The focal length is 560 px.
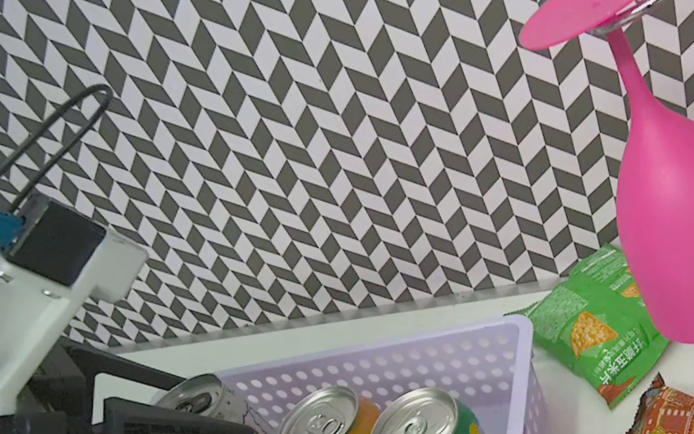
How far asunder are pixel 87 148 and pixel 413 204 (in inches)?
12.66

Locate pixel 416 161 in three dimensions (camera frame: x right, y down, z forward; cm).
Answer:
(6.6, -4.6, 53.1)

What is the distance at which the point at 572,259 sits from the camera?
0.51m

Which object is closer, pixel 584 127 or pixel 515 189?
pixel 584 127

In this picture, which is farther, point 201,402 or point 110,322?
point 110,322

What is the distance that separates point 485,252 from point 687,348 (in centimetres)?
22.0

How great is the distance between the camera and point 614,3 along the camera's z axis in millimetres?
213

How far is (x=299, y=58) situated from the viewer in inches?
20.79

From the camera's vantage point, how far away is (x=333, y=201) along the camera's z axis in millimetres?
593

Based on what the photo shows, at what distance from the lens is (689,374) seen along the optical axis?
0.37 m

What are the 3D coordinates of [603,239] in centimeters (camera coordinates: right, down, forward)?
(23.5, 1.4, 48.8)

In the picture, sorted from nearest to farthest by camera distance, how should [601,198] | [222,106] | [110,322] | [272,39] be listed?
[601,198], [272,39], [222,106], [110,322]

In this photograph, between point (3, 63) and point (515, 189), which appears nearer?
point (515, 189)

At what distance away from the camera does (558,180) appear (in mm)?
480

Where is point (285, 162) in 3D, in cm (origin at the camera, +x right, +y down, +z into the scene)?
(-4.8, -4.3, 59.2)

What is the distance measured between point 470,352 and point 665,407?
152mm

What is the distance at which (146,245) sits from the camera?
727 millimetres

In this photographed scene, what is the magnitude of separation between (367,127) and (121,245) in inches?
10.44

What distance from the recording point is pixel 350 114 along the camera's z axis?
53.5 centimetres

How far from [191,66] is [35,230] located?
0.965 feet

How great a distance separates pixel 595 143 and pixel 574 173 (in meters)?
0.03

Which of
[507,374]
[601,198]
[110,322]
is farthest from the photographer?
[110,322]

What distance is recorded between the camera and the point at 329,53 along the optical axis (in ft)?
1.69
